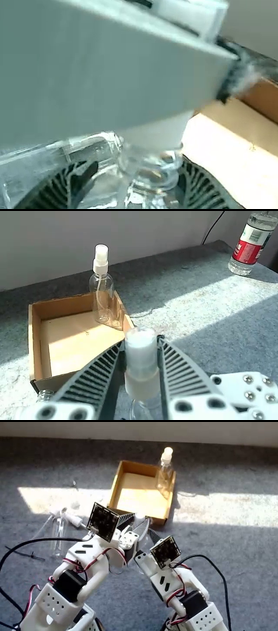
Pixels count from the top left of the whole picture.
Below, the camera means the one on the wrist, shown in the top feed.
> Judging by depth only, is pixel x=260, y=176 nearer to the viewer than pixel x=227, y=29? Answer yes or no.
Yes.
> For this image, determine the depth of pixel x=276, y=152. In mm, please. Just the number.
316
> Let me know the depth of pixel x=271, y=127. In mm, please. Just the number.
343
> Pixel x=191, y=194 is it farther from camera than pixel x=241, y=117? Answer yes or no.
No.
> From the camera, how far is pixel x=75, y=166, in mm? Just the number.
116
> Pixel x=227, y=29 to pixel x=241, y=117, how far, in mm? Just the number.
182
